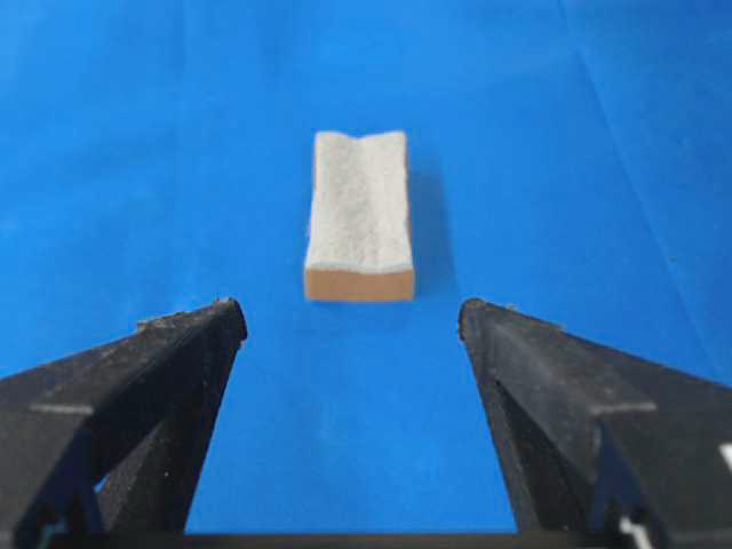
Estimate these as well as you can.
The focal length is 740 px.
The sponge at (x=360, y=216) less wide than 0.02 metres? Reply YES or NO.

NO.

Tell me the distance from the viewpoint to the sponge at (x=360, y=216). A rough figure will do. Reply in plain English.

The distance between the lens and the sponge at (x=360, y=216) is 0.41 metres.

